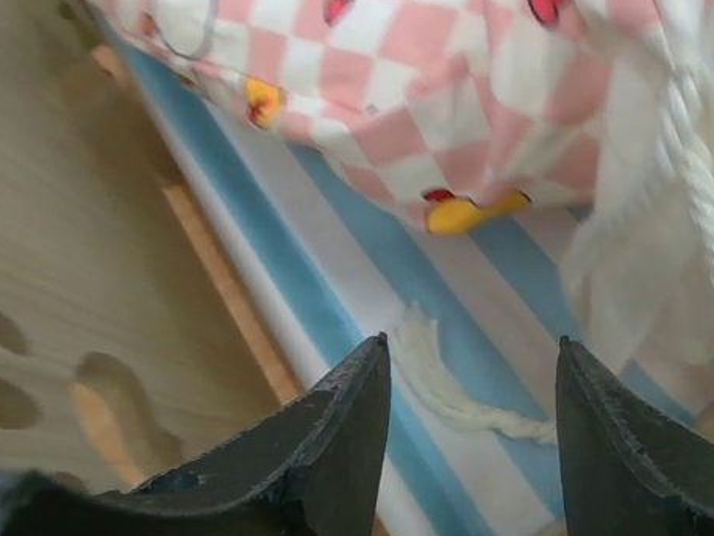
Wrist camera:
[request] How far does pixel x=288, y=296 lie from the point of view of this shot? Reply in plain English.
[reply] Measured from the camera, pixel x=288, y=296 is 10.6 inches away.
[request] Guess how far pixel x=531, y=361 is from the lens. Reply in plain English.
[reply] Pixel x=531, y=361 lies at roughly 9.8 inches from the camera.
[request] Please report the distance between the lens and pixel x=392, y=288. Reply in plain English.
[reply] The picture puts pixel x=392, y=288 at a depth of 10.7 inches.
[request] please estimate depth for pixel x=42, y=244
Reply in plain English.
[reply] Measured from the camera, pixel x=42, y=244 is 8.2 inches away.
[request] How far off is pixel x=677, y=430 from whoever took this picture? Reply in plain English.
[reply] From the lens, pixel x=677, y=430 is about 3.5 inches away.
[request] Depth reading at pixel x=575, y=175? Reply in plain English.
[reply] From the look of it, pixel x=575, y=175 is 6.1 inches from the camera.
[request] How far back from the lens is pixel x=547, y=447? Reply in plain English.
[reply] The camera is separated from pixel x=547, y=447 by 9.2 inches.
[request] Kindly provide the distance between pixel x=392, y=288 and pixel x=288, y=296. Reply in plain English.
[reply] As the crow flies, pixel x=392, y=288 to pixel x=288, y=296 is 1.6 inches.
